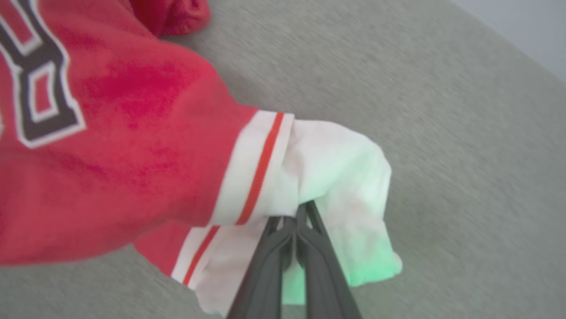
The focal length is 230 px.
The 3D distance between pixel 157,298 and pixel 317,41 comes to 0.204 metres.
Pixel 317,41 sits 0.175 metres from the camera.
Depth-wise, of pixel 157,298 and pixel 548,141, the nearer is pixel 157,298.
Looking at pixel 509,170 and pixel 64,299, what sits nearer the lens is pixel 64,299.
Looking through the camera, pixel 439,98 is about 0.181 metres away.
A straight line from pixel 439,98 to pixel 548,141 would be 0.117 metres long.
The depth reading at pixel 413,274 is 0.153 metres.
